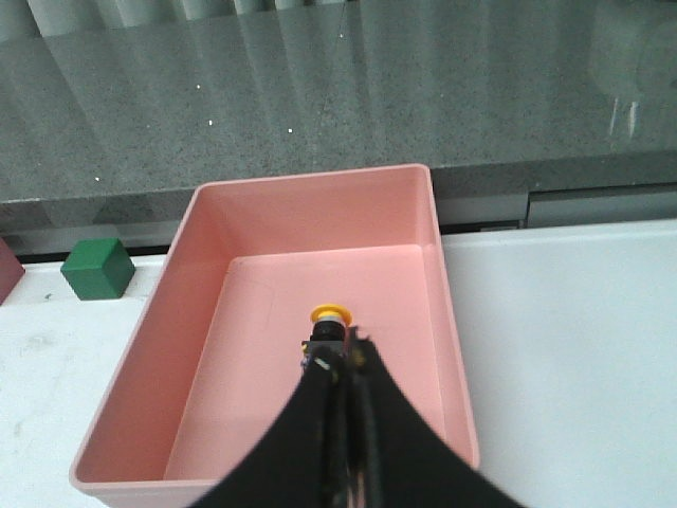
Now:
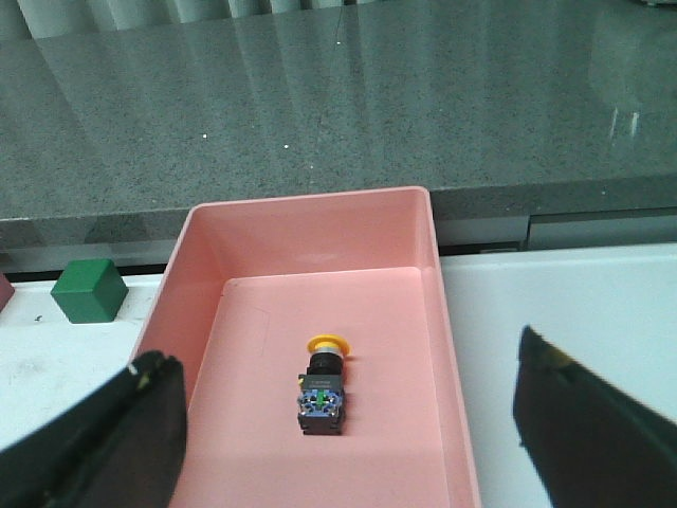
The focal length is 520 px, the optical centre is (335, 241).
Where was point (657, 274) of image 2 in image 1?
[655, 249]
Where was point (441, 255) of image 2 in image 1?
[442, 233]
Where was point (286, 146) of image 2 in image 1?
[289, 130]
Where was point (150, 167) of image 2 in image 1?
[157, 151]
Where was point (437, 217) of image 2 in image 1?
[438, 195]
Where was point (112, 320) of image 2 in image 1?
[120, 297]
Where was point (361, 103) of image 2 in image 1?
[363, 90]
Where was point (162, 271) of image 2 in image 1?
[168, 250]
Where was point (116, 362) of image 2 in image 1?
[124, 335]
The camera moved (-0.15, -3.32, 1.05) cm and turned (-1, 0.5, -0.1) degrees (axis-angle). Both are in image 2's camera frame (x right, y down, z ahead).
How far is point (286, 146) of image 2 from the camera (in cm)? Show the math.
Match in image 1: (289, 130)
Lens distortion: small
Corrected for the turn = (289, 130) rotated by (1, -0.5, 0.1) degrees = (284, 120)
Disparity in y = 120 - 146 = -26 px
Pixels from centre = 120 - 241 = -121 px
Depth = (focal length · move down - pixels from centre · move ahead) / disparity = (520 · (-3.32) - (-121) · 1.05) / (-26) = (-1726.4 - (-127.05)) / (-26) = -1599.35 / (-26) = 61.5 cm
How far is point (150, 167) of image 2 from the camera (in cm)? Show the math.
Match in image 1: (157, 151)
Lens distortion: small
Corrected for the turn = (157, 151) rotated by (1, -0.5, 0.1) degrees = (152, 141)
Disparity in y = 141 - 167 = -26 px
Pixels from centre = 141 - 241 = -100 px
Depth = (focal length · move down - pixels from centre · move ahead) / disparity = (520 · (-3.32) - (-100) · 1.05) / (-26) = (-1726.4 - (-105)) / (-26) = -1621.4 / (-26) = 62.4 cm
